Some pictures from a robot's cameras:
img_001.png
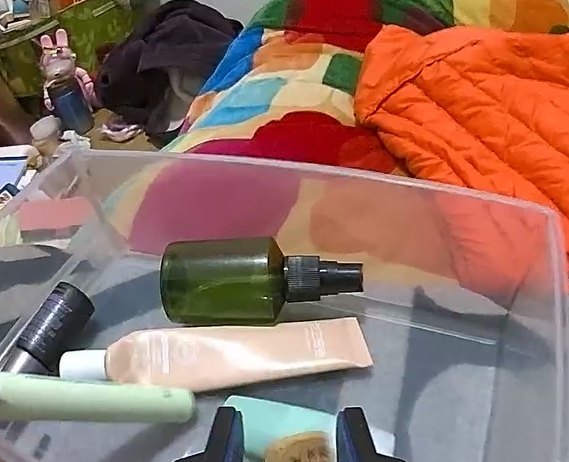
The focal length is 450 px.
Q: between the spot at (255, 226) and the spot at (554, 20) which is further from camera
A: The spot at (554, 20) is deeper.
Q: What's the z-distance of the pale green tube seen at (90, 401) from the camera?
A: 14.1 centimetres.
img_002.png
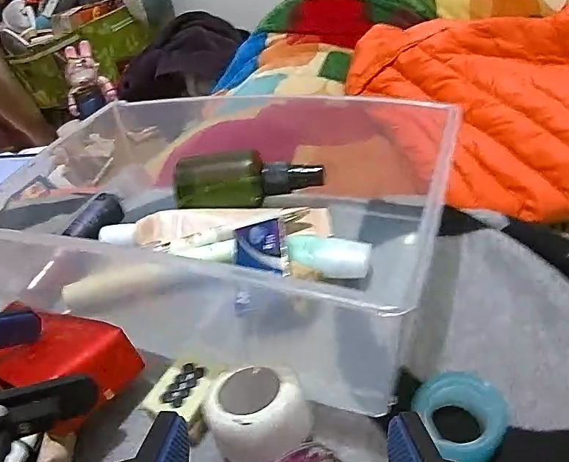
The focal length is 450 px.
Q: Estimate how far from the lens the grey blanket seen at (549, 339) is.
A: About 18.4 centimetres.
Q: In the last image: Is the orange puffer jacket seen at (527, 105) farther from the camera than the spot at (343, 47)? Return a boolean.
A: false
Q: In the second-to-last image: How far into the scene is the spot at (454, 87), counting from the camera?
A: The camera is 43.3 centimetres from the spot at (454, 87).
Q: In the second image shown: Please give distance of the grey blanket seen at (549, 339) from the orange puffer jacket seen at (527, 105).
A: 32.4 centimetres or so.
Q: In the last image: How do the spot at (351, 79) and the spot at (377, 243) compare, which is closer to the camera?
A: The spot at (377, 243), I think.
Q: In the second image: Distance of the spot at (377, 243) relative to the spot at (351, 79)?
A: That's roughly 42.9 centimetres.
